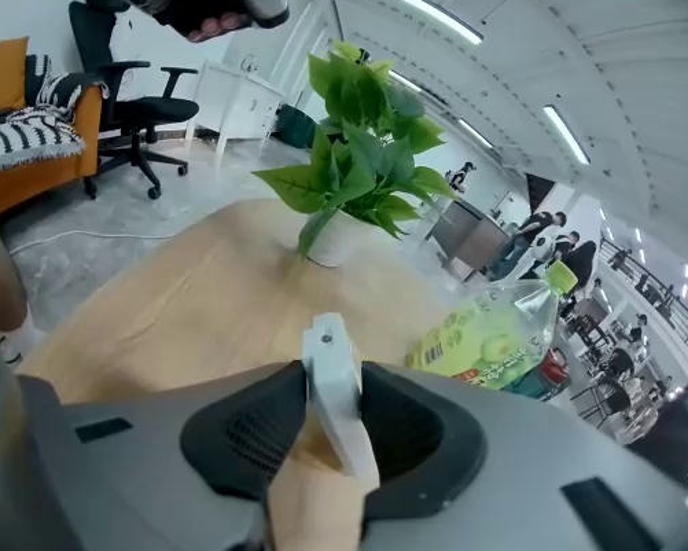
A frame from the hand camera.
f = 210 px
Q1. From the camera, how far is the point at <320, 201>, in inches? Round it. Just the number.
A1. 9

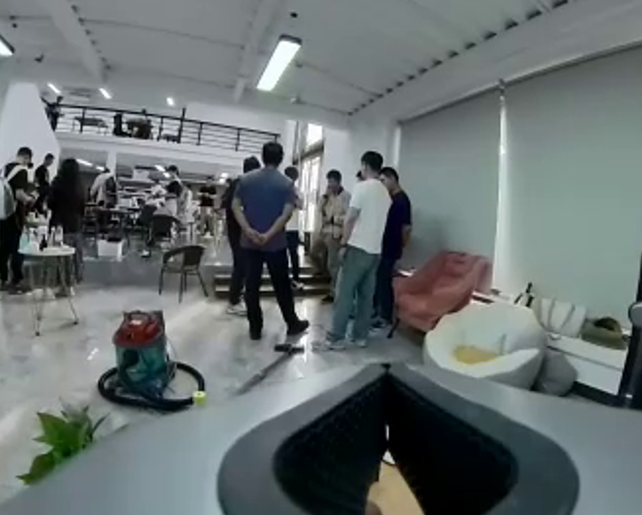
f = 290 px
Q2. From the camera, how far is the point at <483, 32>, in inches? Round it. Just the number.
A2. 77

